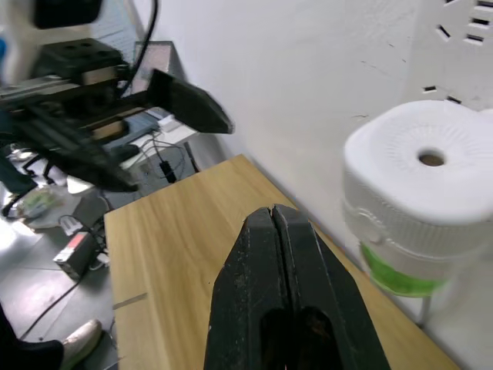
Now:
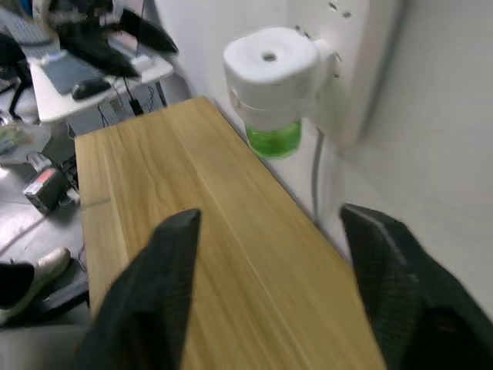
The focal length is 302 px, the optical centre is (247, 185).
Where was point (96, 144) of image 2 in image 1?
[128, 221]
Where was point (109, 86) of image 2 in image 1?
[138, 151]
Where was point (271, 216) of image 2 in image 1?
hidden
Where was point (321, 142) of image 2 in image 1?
hidden
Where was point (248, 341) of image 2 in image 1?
out of view
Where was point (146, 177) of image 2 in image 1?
[187, 262]
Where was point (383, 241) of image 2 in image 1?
on the gripper
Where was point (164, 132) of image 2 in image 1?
[202, 202]
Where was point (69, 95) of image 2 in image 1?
hidden
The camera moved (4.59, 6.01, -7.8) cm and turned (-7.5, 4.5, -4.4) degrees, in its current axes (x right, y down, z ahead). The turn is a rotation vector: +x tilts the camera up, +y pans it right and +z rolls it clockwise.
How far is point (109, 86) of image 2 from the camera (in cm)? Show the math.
Match in image 1: (138, 151)
Lens distortion: small
With the camera's turn undone = (138, 151) rotated by (7.5, -4.5, 4.4) degrees = (112, 99)
Shift in y = 99 − 86 = 13 px
Pixels from centre = 99 − 185 = -86 px
Depth = (focal length × move down − pixels from centre × move ahead) ÷ shift = (302 × 6.01 − (-86) × (-7.8)) ÷ 13 = (1815.02 − 670.8) ÷ 13 = 1144.22 ÷ 13 = 88.0 cm
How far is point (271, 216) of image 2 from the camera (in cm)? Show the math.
Match in image 1: hidden, so can't triangulate
Estimated depth ≈ 42.4 cm
